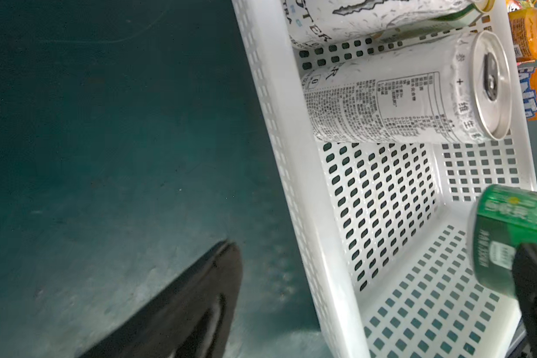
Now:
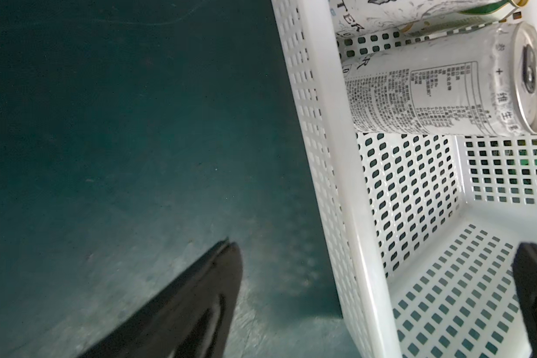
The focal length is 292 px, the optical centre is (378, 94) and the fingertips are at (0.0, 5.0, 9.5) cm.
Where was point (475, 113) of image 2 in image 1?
[439, 123]
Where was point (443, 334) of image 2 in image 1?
[421, 339]
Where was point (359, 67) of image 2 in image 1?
[328, 78]
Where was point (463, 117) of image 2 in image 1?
[428, 126]
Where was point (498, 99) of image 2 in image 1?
[459, 109]
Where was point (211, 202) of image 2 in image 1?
[177, 224]
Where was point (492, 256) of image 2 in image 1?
[469, 256]
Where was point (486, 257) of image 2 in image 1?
[463, 258]
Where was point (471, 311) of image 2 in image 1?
[449, 313]
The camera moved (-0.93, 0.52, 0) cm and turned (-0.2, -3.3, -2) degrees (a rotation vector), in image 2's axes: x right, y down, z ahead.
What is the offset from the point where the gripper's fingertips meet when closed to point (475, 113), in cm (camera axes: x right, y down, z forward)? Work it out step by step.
Same point in image 1: (439, 123)
Lens distortion: small
Corrected for the turn = (439, 123) rotated by (0.2, 3.3, 2) degrees = (456, 125)
Parallax in x = 456 - 475 = -19 px
Pixels from centre = 456 - 378 = 78 px
Depth = (focal length * move right - pixels from centre * move ahead) / parallax = (292 * (-0.93) - 78 * 0) / (-19) = (-271.56 - 0) / (-19) = -271.56 / (-19) = 14.3 cm
Right of the camera = (x - centre x) * depth / focal length = (475 - 378) * 14.3 / 292 = 4.8 cm
Down from the camera = (y - centre y) * depth / focal length = (113 - 94) * 14.3 / 292 = 0.9 cm
Offset = (right, down, depth) - fingertips = (4.8, 0.9, 14.3) - (0.0, 5.0, 9.5) = (4.8, -4.1, 4.8) cm
Between the fingers? no
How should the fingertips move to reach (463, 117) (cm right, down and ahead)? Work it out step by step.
Same point in image 1: (428, 126)
Lens distortion: small
Corrected for the turn = (428, 126) rotated by (0.2, 3.3, 2) degrees = (444, 127)
Parallax in x = 444 - 463 = -19 px
Pixels from centre = 444 - 378 = 66 px
Depth = (focal length * move right - pixels from centre * move ahead) / parallax = (292 * (-0.93) - 66 * 0) / (-19) = (-271.56 - 0) / (-19) = -271.56 / (-19) = 14.3 cm
Right of the camera = (x - centre x) * depth / focal length = (463 - 378) * 14.3 / 292 = 4.2 cm
Down from the camera = (y - centre y) * depth / focal length = (117 - 94) * 14.3 / 292 = 1.1 cm
Offset = (right, down, depth) - fingertips = (4.2, 1.1, 14.3) - (0.0, 5.0, 9.5) = (4.2, -3.9, 4.8) cm
Between the fingers? no
